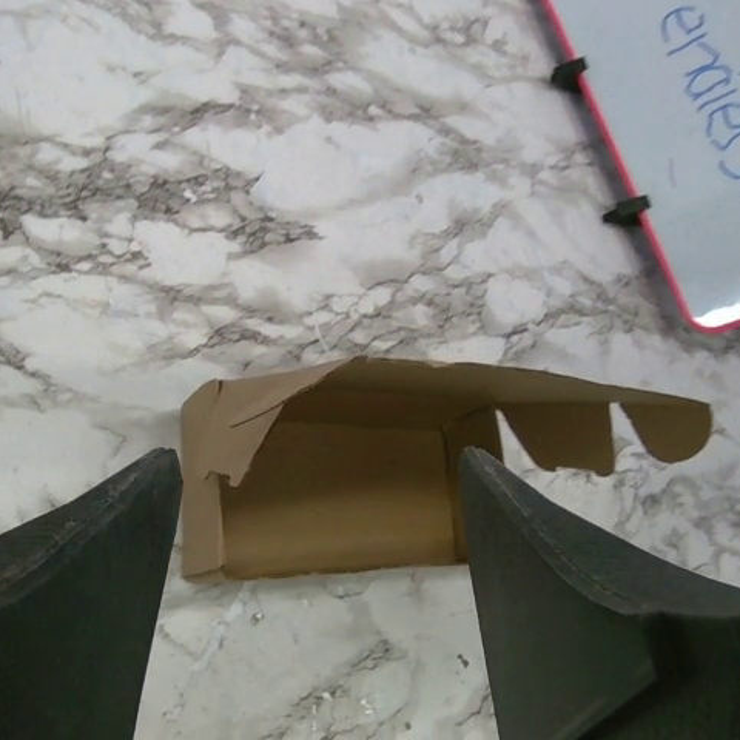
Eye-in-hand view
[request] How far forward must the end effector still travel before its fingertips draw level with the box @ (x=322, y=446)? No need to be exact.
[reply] 14 centimeters.
